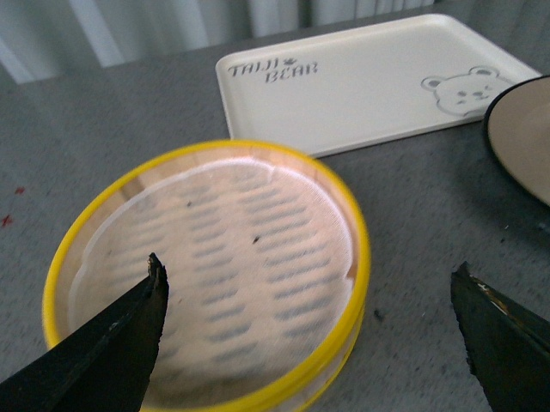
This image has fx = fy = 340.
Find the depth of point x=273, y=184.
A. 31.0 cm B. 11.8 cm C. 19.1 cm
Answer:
A. 31.0 cm
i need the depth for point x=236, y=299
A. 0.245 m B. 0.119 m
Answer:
A. 0.245 m
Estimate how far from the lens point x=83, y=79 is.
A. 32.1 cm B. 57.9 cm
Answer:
B. 57.9 cm
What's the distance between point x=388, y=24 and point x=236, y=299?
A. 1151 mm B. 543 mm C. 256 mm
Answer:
B. 543 mm
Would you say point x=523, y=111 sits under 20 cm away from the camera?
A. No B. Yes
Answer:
A. No
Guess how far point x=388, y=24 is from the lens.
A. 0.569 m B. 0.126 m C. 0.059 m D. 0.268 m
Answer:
A. 0.569 m
